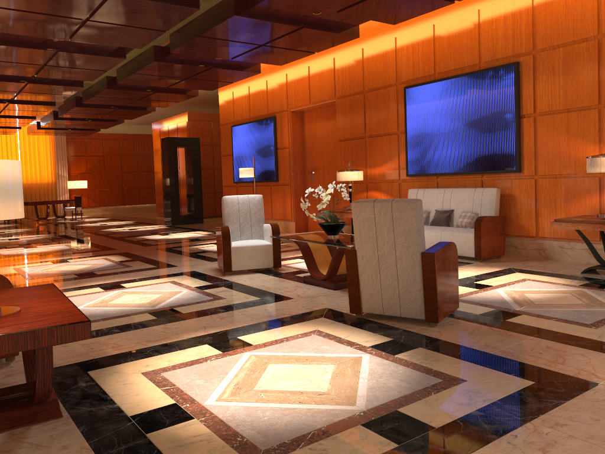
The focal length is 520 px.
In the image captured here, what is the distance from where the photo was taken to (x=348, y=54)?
957cm

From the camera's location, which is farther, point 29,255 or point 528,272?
point 29,255

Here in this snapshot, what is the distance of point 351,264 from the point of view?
4.15 metres

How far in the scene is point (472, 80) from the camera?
7.42 m

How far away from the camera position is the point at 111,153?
82.2 ft

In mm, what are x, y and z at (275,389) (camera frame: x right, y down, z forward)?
(-149, 993, 2831)

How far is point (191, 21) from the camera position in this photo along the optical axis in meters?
7.78

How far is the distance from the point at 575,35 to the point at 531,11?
2.30 ft

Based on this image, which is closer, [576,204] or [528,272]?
[528,272]

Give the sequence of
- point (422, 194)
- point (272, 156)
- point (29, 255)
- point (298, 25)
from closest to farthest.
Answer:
point (298, 25) < point (422, 194) < point (29, 255) < point (272, 156)

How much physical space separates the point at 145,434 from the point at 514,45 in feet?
21.5

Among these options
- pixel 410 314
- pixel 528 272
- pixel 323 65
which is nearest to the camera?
pixel 410 314

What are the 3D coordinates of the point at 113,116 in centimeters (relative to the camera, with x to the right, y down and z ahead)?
(-574, -270, 1586)

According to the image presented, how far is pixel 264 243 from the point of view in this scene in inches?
258

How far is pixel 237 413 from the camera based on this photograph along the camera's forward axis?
2.56 meters

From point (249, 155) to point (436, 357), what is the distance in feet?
32.1

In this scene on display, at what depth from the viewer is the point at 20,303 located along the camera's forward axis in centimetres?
274

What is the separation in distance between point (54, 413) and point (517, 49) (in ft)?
21.9

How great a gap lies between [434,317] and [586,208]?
3.55 metres

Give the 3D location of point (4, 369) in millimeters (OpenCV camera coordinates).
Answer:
(-1890, 1034, 3319)

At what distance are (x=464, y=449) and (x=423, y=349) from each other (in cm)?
127

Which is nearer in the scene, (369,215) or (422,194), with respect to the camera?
(369,215)

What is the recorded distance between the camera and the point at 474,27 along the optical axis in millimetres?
7408
